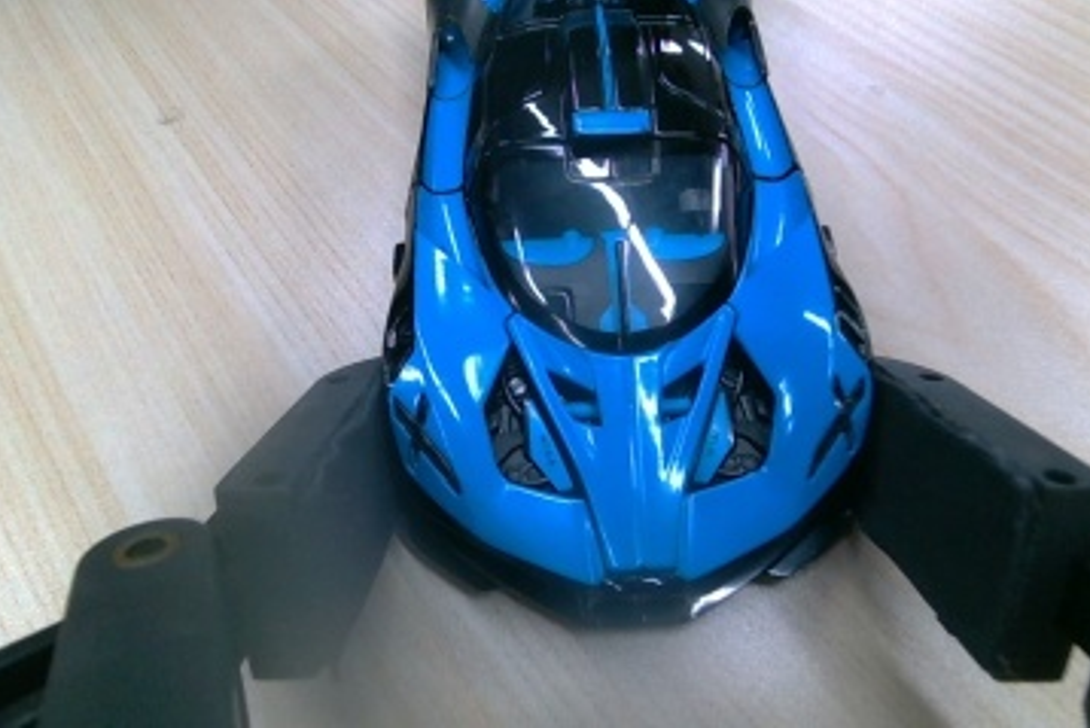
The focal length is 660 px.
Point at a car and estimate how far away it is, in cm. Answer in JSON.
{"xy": [625, 342], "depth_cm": 8.1}
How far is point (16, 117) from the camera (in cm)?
15.1
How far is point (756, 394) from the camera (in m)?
0.08
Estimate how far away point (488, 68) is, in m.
0.10
